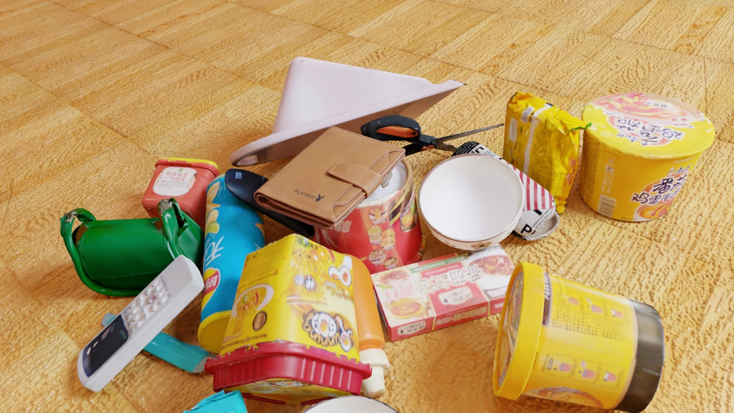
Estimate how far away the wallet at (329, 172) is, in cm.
54.5
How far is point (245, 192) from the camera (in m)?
0.612
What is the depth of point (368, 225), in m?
0.551
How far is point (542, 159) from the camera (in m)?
0.626
